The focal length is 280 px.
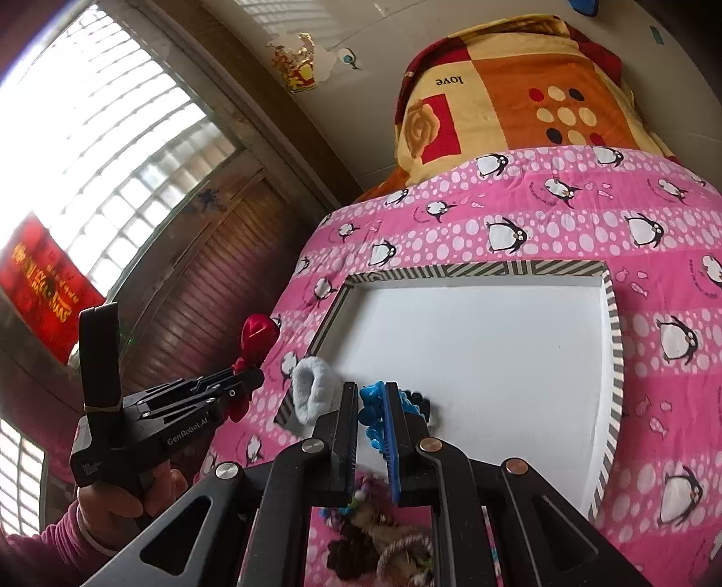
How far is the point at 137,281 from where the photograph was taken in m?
0.405

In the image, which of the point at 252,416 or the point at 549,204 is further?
the point at 252,416

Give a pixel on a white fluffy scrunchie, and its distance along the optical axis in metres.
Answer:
(312, 390), 0.283 metres

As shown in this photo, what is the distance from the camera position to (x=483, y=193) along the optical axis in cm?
34.9

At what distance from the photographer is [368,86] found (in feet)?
1.721

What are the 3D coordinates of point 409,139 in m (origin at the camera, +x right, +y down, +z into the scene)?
(0.093, -0.372, 0.479)

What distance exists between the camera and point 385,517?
0.197 meters

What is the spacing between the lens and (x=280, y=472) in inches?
2.45

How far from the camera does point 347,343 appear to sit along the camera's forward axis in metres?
0.363

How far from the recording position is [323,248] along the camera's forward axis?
526mm

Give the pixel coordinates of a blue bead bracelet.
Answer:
[373,417]

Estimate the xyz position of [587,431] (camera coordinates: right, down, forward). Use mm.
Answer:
(178, 88, 155)

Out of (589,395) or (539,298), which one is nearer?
(589,395)

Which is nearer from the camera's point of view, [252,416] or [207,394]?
[207,394]

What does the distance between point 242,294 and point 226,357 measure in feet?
0.500

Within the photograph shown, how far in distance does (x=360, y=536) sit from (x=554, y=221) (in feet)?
1.302

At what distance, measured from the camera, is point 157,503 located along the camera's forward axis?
0.402ft

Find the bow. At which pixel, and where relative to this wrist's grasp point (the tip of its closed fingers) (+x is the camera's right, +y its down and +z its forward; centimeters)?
(256,332), offset (-9.7, -2.6, 10.8)

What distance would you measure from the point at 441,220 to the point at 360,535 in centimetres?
40.1
